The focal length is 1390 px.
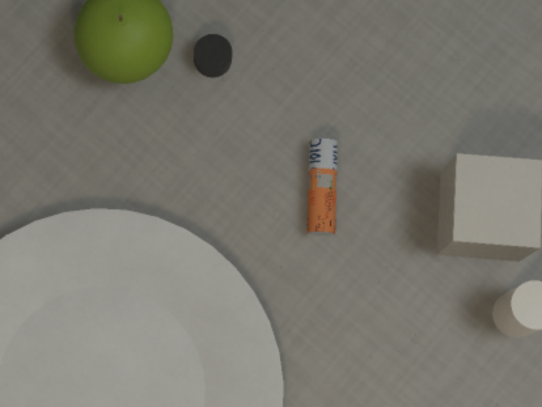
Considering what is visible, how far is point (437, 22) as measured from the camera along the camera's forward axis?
3.537 ft

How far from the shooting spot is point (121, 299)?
102.4 cm

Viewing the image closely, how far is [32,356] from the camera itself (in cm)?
101.3

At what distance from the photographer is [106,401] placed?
101.0 centimetres

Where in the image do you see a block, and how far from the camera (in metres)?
[490, 207], 0.984 metres

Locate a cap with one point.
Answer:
[212,55]
